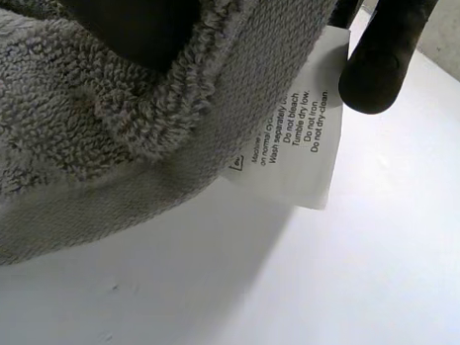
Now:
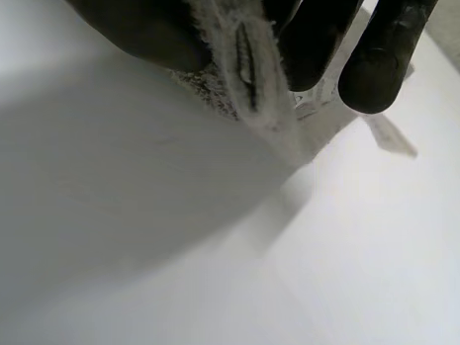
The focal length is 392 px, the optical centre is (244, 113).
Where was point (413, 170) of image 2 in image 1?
[425, 201]
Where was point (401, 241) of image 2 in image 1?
[435, 298]
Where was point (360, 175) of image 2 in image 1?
[370, 230]
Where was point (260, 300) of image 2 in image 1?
out of view
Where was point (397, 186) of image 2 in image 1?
[413, 228]
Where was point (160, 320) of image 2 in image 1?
out of view
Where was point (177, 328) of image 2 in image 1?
out of view
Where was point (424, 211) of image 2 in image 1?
[451, 247]
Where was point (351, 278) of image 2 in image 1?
out of view
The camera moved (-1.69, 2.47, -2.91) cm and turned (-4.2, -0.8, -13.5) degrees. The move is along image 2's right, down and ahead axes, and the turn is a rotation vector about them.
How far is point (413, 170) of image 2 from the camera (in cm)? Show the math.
Match in image 1: (425, 201)
Lens distortion: small
Corrected for the turn = (425, 201) rotated by (4.2, 0.8, 13.5) degrees = (406, 212)
Shift in y = 212 − 170 = 42 px
Pixels from centre = 212 − 113 = 99 px
Depth = (focal length × move down − pixels from centre × move ahead) ÷ shift = (392 × 2.47 − 99 × (-2.91)) ÷ 42 = (968.24 − (-288.09)) ÷ 42 = 1256.33 ÷ 42 = 29.9 cm
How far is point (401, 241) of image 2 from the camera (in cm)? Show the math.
Match in image 1: (435, 298)
Lens distortion: small
Corrected for the turn = (435, 298) rotated by (4.2, 0.8, 13.5) degrees = (391, 304)
Shift in y = 304 − 241 = 63 px
Pixels from centre = 304 − 113 = 191 px
Depth = (focal length × move down − pixels from centre × move ahead) ÷ shift = (392 × 2.47 − 191 × (-2.91)) ÷ 63 = (968.24 − (-555.81)) ÷ 63 = 1524.05 ÷ 63 = 24.2 cm
